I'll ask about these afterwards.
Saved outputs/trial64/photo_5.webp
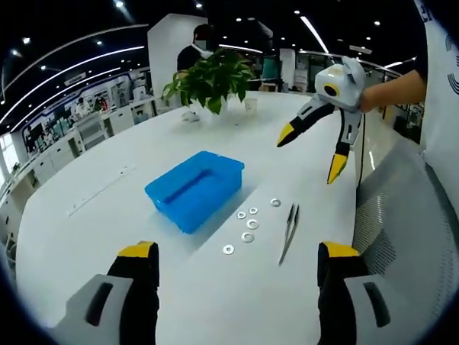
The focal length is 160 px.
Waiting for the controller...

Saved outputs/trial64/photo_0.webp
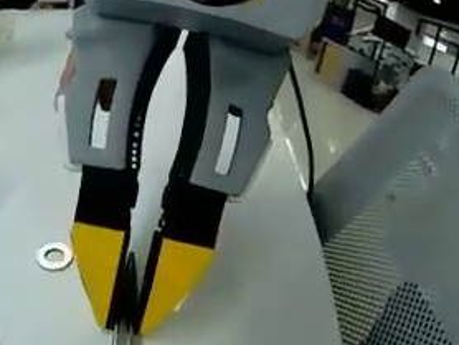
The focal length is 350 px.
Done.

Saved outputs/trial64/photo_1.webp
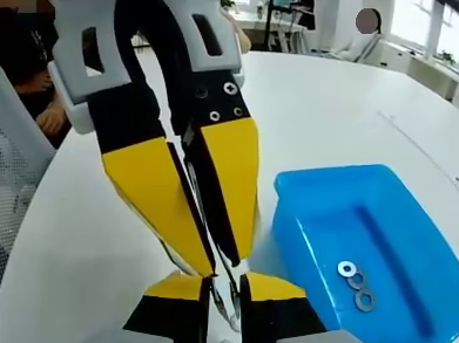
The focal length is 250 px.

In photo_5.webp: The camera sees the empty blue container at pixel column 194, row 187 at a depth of 34.4 cm.
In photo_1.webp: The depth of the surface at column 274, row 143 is 32.0 cm.
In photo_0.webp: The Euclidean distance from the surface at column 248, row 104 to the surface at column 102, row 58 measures 5.7 cm.
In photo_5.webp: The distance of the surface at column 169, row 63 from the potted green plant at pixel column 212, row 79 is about 343.3 cm.
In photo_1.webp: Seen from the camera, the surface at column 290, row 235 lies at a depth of 17.1 cm.
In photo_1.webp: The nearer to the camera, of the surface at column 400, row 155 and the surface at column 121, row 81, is the surface at column 121, row 81.
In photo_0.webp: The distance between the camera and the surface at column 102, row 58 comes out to 12.1 cm.
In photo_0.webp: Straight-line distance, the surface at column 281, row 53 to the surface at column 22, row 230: 16.4 cm.
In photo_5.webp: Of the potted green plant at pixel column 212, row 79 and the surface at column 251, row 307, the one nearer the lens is the surface at column 251, row 307.
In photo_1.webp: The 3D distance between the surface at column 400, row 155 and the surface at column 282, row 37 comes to 214.9 cm.
